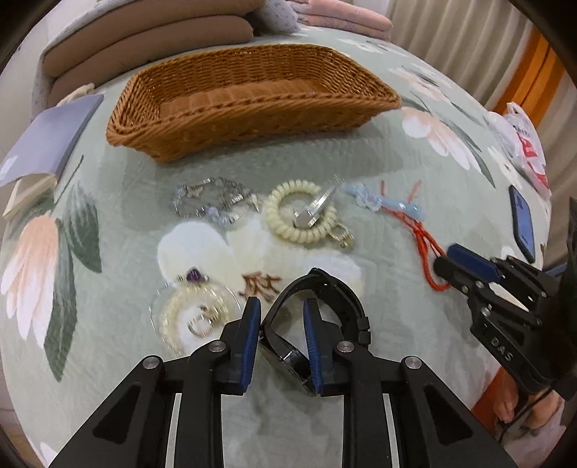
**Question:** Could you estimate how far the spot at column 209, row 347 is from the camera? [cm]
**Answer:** 7.7 cm

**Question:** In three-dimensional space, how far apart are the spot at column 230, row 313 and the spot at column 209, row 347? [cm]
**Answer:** 5.8 cm

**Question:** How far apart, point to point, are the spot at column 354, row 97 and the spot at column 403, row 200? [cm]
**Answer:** 10.8 cm

